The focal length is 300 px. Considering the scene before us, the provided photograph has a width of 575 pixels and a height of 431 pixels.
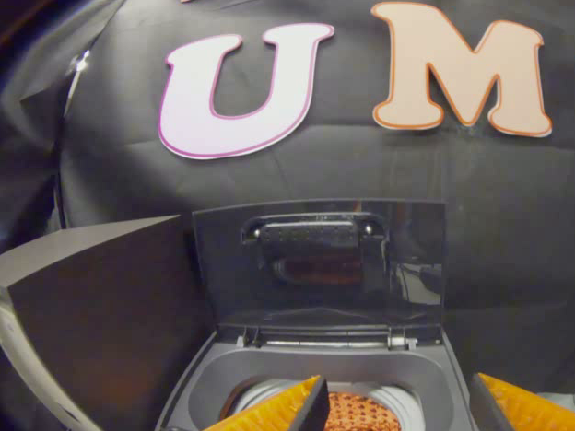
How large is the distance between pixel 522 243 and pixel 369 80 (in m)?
0.430

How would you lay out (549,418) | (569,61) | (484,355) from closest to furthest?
(549,418), (569,61), (484,355)

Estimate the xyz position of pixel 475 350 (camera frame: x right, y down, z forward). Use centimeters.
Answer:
(38.5, 33.2, 48.9)

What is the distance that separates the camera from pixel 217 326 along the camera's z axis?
437mm

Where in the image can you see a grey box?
(93, 322)

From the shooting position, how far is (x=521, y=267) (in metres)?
0.427

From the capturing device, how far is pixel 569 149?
37.2 centimetres

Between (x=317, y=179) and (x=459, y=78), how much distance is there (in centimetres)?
30.9

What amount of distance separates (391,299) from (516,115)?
428 mm

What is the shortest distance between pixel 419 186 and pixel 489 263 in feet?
0.688

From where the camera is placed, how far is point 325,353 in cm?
36.3

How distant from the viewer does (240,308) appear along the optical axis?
42.1 cm

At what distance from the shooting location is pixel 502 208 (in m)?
0.425

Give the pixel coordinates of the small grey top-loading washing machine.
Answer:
(443,396)

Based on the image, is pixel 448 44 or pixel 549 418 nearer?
pixel 549 418

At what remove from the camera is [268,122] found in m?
0.426

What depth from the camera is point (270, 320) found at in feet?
1.346

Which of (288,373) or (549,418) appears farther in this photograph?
(288,373)

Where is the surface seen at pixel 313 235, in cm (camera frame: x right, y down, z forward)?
(3.3, 2.8, 37.9)
